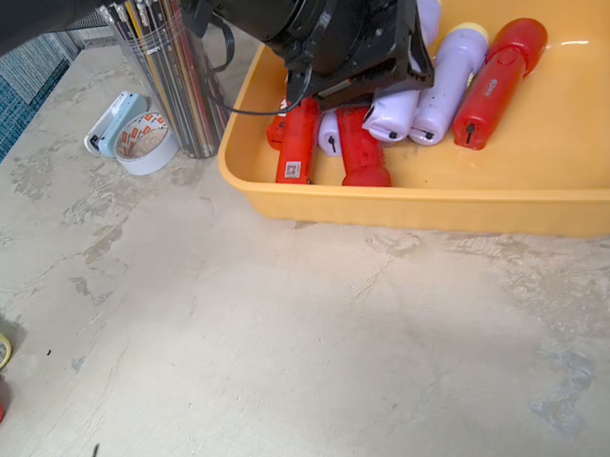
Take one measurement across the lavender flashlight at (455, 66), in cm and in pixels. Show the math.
Physical size ≈ 12.7 cm
Endpoints: (420, 144), (475, 24)
Size in the image = √((475 − 420)² + (144 − 24)²) = 132 px
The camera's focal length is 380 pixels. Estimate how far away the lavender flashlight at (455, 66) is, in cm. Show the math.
Depth = focal length × physical size / size in the image = 380 × 12.7 / 132 = 36.6 cm
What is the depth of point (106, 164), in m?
0.56
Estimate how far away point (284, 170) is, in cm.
37.4
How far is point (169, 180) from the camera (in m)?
0.49
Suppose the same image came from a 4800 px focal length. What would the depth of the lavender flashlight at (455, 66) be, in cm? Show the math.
Depth = focal length × physical size / size in the image = 4800 × 12.7 / 132 = 461.8 cm
